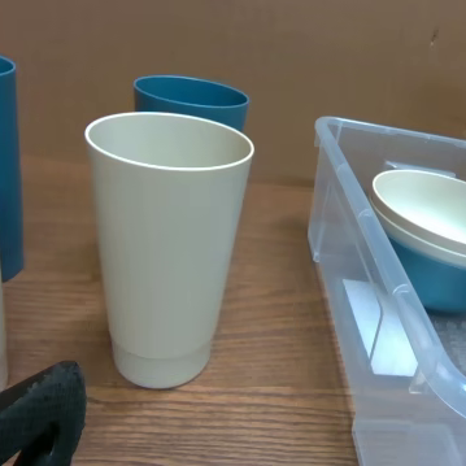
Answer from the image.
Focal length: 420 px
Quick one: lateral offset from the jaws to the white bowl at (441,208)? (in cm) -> Right: 16.5 cm.
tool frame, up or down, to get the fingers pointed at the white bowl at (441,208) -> Down.
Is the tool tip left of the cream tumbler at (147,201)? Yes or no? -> No.
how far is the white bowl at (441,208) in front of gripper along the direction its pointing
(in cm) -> 36.8 cm.
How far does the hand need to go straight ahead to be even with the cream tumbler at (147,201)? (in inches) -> 4.7 in.
